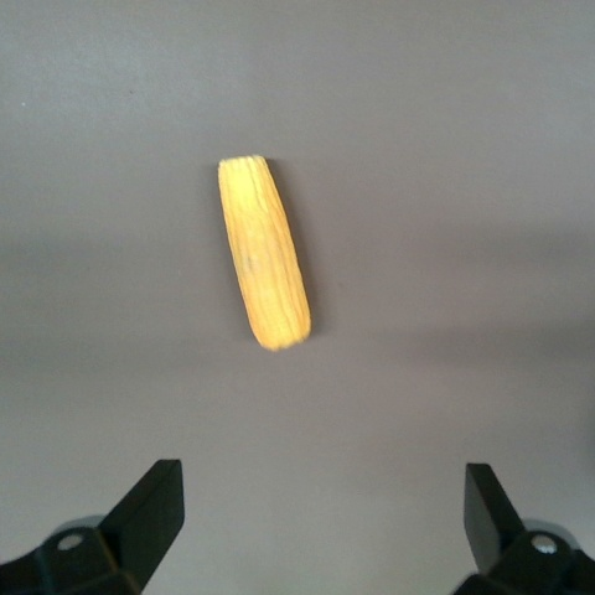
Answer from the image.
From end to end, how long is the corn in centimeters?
15.0 cm.
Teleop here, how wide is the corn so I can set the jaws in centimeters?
4.8 cm.
